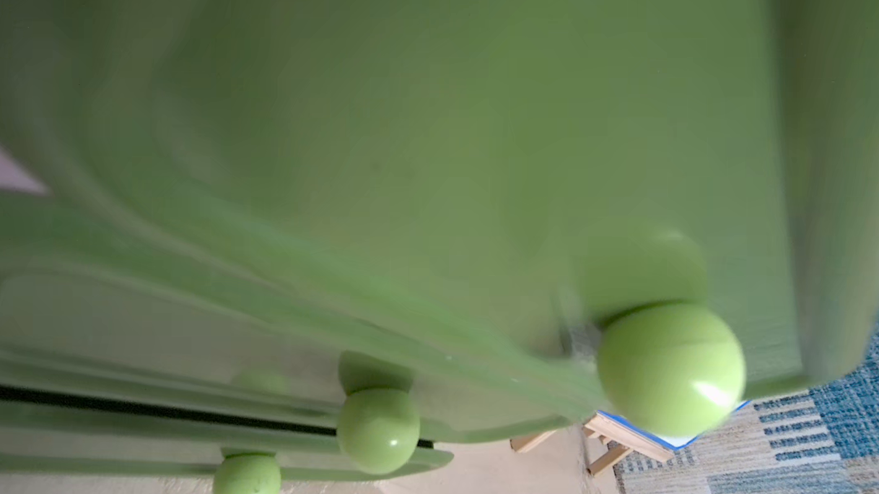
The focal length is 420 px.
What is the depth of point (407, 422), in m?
0.121
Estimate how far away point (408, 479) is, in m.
0.271
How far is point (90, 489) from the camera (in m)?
0.151
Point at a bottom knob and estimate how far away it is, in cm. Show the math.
Position in the image: (246, 486)
Endpoints: (212, 487), (280, 487)
Size in the image = 280 - 212 = 68 px
Real size: about 2.3 cm
Distance from the camera = focal length * real size / size in the image = 420 * 2.3 / 68 = 14.2 cm
